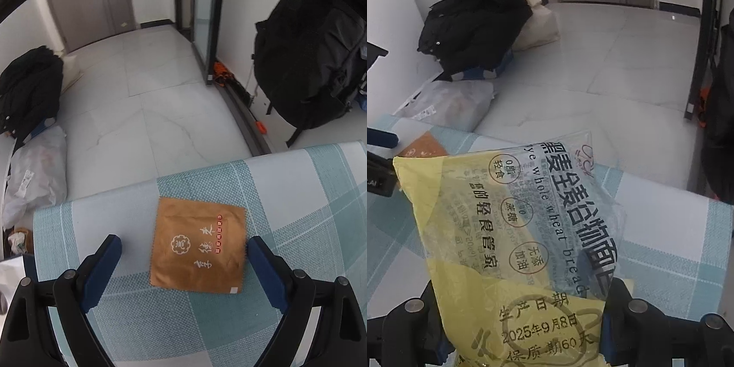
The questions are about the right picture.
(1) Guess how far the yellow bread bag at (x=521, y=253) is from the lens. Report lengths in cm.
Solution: 9 cm
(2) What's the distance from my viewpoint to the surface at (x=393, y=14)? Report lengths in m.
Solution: 0.79 m
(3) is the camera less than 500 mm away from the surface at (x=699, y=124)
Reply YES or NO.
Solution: NO
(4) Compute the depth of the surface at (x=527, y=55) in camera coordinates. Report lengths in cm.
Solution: 128 cm
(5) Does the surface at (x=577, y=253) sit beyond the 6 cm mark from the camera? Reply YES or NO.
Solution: YES
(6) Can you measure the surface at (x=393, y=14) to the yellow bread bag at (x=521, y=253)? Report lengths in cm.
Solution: 120 cm
